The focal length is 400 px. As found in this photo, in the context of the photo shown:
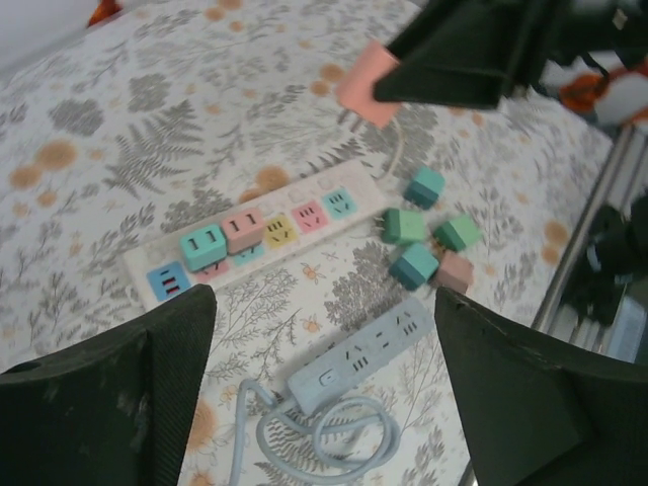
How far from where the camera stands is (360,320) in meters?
0.456

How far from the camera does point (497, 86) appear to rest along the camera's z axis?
0.819 feet

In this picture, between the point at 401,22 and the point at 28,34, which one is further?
the point at 401,22

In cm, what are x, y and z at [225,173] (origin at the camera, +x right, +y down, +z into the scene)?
(-11.9, -8.8, 49.6)

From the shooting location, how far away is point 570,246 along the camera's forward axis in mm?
564

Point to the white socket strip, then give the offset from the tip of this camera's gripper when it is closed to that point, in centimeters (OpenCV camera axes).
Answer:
(356, 178), offset (4.5, -10.0, 34.7)

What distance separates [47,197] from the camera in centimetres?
43.7

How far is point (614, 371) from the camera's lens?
0.070 meters

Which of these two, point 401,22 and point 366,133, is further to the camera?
point 401,22

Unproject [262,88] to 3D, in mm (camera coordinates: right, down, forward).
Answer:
(-82, -221, 563)

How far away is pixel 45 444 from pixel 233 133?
0.498 meters

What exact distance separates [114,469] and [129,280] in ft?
1.231

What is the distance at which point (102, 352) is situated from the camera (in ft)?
0.273

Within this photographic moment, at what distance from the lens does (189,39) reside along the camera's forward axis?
1.874 ft

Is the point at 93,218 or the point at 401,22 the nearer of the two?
the point at 93,218

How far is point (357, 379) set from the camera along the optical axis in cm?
40.1

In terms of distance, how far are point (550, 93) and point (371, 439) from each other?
2.322 feet

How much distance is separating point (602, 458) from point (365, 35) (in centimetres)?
70.3
